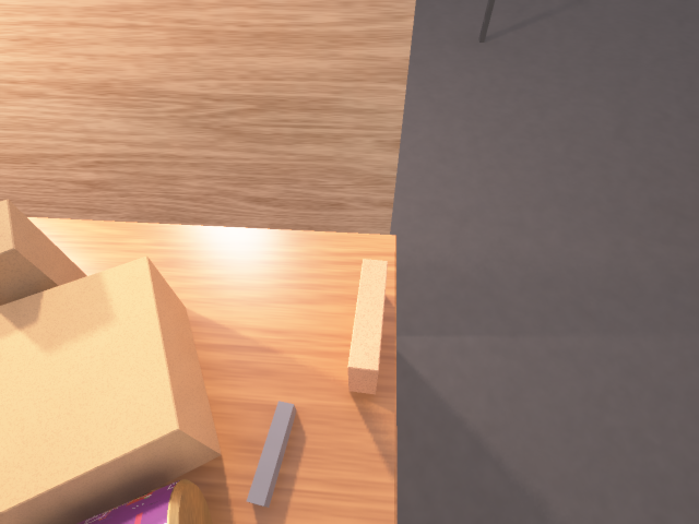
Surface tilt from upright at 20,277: 0 degrees
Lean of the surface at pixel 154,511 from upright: 58 degrees
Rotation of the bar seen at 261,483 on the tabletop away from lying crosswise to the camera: 78 degrees
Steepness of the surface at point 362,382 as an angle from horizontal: 90 degrees
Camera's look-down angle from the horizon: 52 degrees
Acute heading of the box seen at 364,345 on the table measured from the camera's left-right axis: 82 degrees
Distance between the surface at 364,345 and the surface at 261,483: 5 inches
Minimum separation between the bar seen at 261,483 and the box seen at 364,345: 2 inches
